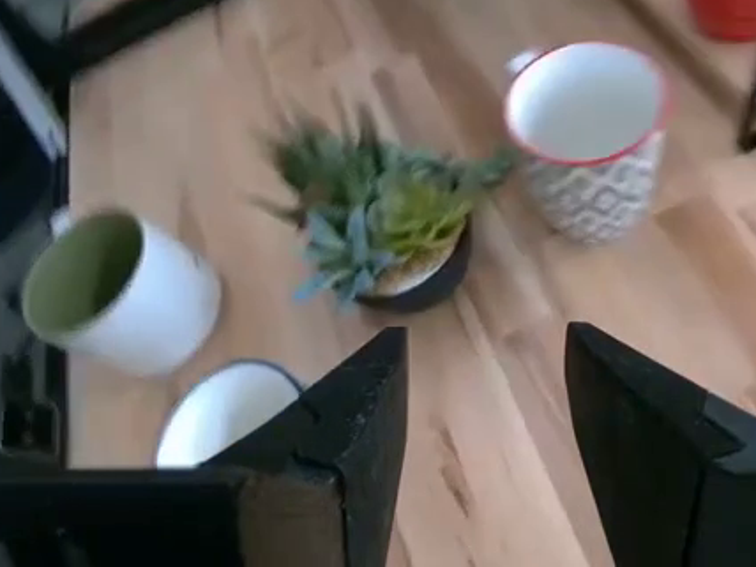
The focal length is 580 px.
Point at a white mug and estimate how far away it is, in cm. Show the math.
Location: (152, 327)
Opposite edges: (41, 255), (206, 335)
Apparent span = sqrt((206 - 41)**2 + (335 - 255)**2) = 183 px
Real span ~ 12.3 cm
Distance from the camera = focal length * real span / apparent span = 580 * 12.3 / 183 = 39.0 cm
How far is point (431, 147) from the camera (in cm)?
45.4
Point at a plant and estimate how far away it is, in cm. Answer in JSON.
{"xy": [387, 195], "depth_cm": 34.3}
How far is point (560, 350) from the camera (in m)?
0.350
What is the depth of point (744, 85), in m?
0.348
